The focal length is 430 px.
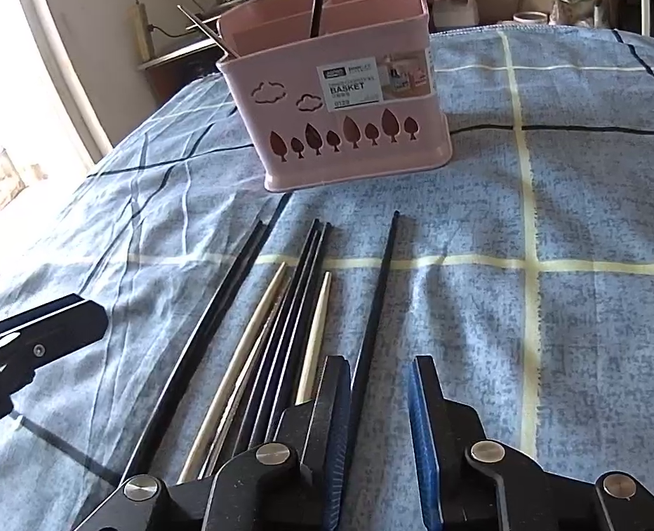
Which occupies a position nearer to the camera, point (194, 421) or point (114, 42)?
point (194, 421)

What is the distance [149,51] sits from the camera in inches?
56.56

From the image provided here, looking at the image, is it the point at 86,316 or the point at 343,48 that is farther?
the point at 343,48

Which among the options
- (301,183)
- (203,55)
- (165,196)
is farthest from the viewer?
(203,55)

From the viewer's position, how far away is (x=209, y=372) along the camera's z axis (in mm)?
219

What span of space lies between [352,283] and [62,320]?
15.0 centimetres

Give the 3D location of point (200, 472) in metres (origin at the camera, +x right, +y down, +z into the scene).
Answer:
(-0.060, 0.094, 0.176)

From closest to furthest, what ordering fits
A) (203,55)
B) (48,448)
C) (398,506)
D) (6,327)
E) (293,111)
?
(398,506)
(6,327)
(48,448)
(293,111)
(203,55)

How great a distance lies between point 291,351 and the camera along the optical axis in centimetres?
21.2

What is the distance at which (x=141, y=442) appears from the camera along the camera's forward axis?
0.196 m

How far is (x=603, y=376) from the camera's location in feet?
0.488

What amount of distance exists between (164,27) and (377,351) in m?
1.815

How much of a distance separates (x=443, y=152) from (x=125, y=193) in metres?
0.329

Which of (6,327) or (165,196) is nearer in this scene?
(6,327)

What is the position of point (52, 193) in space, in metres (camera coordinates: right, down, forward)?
(-2.145, -0.544, 2.832)

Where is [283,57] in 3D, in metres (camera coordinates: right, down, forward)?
(-0.031, -0.136, 0.260)

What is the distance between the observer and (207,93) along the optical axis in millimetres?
626

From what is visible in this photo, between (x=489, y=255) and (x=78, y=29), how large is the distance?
1.600 meters

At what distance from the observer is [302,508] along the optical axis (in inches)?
2.69

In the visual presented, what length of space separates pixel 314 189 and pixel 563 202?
0.563 feet

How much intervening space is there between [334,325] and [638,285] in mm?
155

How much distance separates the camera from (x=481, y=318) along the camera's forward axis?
191 millimetres

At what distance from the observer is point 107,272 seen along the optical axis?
1.063 feet
